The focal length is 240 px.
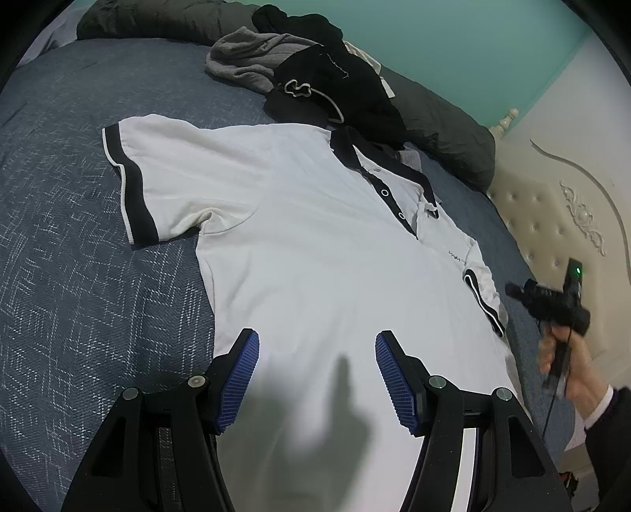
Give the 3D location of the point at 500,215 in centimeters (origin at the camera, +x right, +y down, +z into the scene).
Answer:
(88.8, -25.7, 91.1)

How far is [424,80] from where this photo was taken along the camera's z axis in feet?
2.556

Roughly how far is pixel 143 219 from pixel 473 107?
1.428 metres

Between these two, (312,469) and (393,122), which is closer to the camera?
(312,469)

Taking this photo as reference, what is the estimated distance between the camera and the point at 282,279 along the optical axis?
0.533 ft

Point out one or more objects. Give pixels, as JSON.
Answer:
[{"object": "blue-grey woven bedspread", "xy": [78, 276]}]

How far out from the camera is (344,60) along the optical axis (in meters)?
0.360

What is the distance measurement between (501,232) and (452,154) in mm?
368

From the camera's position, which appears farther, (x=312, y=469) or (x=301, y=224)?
(x=301, y=224)

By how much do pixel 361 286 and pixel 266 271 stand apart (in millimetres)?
82

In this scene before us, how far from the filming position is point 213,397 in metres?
0.066

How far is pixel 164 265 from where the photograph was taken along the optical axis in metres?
0.123

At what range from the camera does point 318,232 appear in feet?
0.670

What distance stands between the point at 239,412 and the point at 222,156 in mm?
197

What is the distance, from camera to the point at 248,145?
0.216 m

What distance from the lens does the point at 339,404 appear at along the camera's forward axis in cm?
13.5

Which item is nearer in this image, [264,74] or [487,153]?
[264,74]

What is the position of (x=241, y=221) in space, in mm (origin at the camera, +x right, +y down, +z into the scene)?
(-53, -33, 165)
